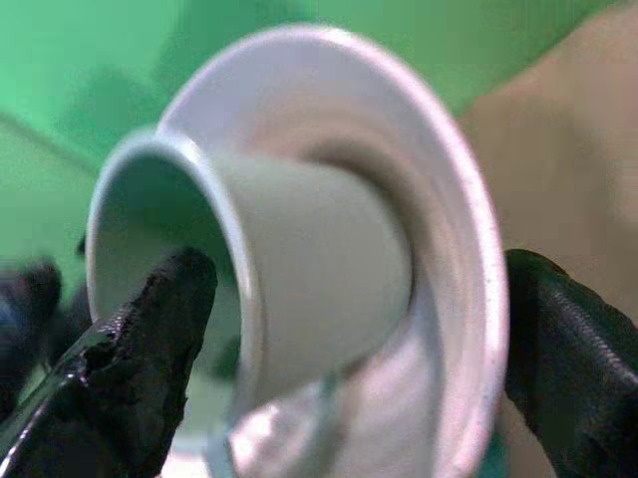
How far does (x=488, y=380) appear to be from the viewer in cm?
7.4

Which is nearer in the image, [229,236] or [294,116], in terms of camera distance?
[229,236]

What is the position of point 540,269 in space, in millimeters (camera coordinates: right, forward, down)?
(44, 79, 7)

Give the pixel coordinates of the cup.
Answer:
[299, 268]

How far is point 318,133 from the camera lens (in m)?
0.146

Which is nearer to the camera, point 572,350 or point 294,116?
point 572,350

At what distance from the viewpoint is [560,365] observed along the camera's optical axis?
0.226 feet

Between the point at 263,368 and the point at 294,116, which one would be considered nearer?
the point at 263,368

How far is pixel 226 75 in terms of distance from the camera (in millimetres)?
135

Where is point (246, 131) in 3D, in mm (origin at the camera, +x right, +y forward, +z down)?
(-27, 149, -38)

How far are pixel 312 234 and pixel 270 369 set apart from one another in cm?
3.3

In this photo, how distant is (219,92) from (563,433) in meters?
0.134

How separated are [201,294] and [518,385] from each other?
0.224 feet

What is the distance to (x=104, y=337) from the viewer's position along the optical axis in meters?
0.065

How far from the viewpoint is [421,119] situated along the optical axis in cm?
8.9

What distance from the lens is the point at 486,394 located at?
7.4 cm

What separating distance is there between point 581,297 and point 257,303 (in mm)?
58

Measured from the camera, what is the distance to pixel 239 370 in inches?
3.19
